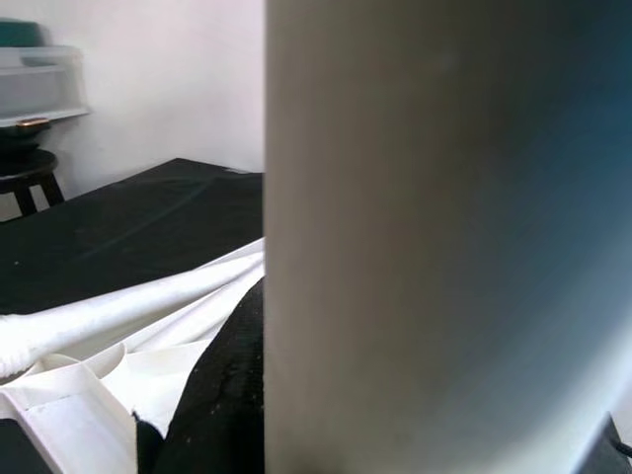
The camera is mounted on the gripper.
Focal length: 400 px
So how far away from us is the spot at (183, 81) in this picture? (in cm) 83.6 centimetres
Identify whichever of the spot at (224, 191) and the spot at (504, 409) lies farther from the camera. the spot at (224, 191)
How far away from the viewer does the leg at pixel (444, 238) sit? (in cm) 5.0 centimetres
